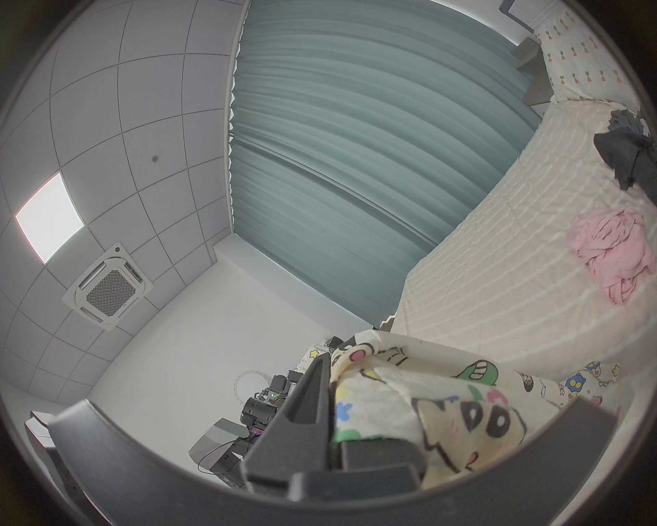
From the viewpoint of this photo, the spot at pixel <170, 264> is 2.0 meters away.
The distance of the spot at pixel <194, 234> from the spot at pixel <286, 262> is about 1.4 meters.
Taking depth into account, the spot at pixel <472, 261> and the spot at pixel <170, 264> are 3.2 meters apart.
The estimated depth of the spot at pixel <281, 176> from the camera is 1.7 meters.
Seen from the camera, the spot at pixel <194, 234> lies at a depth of 2.1 meters.
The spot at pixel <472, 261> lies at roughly 0.7 meters from the camera.
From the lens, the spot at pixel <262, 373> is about 2.1 meters away.
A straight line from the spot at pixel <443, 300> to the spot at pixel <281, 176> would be 1.8 meters long.
